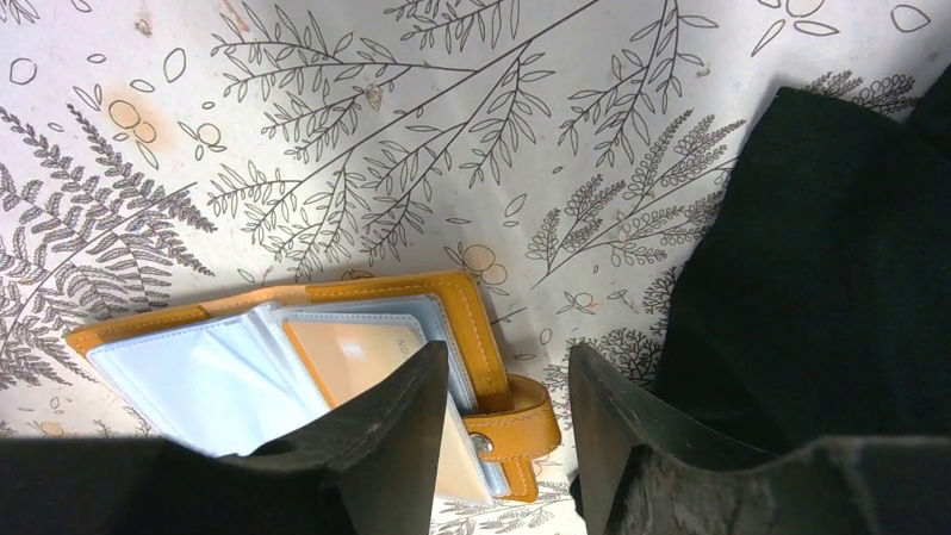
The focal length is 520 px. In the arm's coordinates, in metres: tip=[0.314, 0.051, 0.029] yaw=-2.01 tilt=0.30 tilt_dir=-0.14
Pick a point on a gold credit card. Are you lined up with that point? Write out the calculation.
Gold credit card: pixel (352, 354)
Spot straight below the gripper: (515, 302)
Gap right in the image ≈ -0.052 m
Gap up in the image ≈ -0.012 m
Image right, in the arm's axes = (cos(yaw), sin(yaw)) = (cos(-2.01), sin(-2.01)) = (-0.425, -0.905)
Image up, in the arm's axes = (-sin(yaw), cos(yaw)) = (0.905, -0.425)
Move = gap right * image right + gap up * image up = -0.052 * (-0.425, -0.905) + (-0.012) * (0.905, -0.425) = (0.011, 0.052) m
New position = tip + move = (0.314, 0.051) + (0.011, 0.052) = (0.325, 0.103) m
Length of the move = sqrt(0.011^2 + 0.052^2) = 0.053 m
Lined up (within 0.02 m)? 0.053 >= 0.02, so no
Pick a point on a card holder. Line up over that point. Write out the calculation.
Card holder: pixel (503, 402)
Spot straight below the gripper: (515, 302)
Gap right in the image ≈ -0.002 m
Gap up in the image ≈ -0.027 m
Image right, in the arm's axes = (cos(yaw), sin(yaw)) = (cos(-2.01), sin(-2.01)) = (-0.425, -0.905)
Image up, in the arm's axes = (-sin(yaw), cos(yaw)) = (0.905, -0.425)
Move = gap right * image right + gap up * image up = -0.002 * (-0.425, -0.905) + (-0.027) * (0.905, -0.425) = (-0.024, 0.013) m
New position = tip + move = (0.314, 0.051) + (-0.024, 0.013) = (0.290, 0.064) m
Length of the move = sqrt((-0.024)^2 + 0.013^2) = 0.027 m
Already lined up (within 0.02 m)? 0.027 >= 0.02, so no
